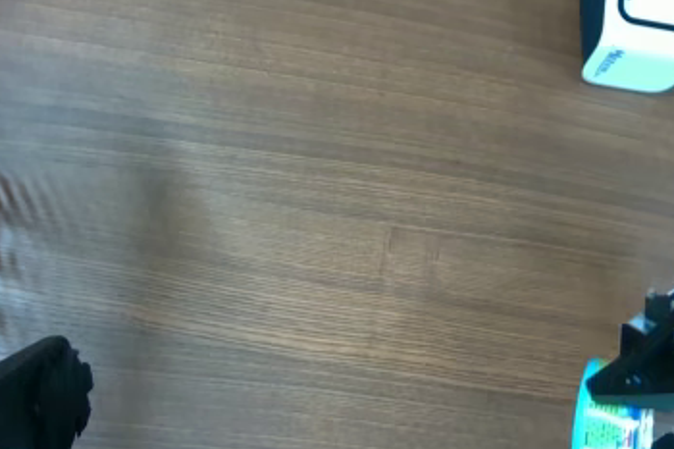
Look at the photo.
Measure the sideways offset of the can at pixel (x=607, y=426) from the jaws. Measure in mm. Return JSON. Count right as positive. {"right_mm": 109}
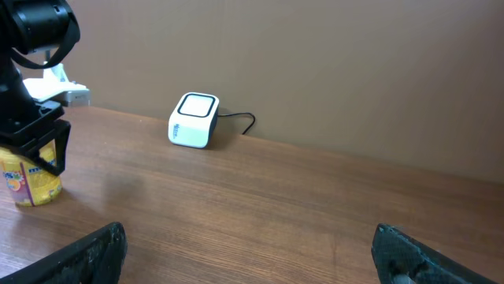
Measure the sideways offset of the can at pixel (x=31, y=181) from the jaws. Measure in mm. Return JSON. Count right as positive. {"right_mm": -283}
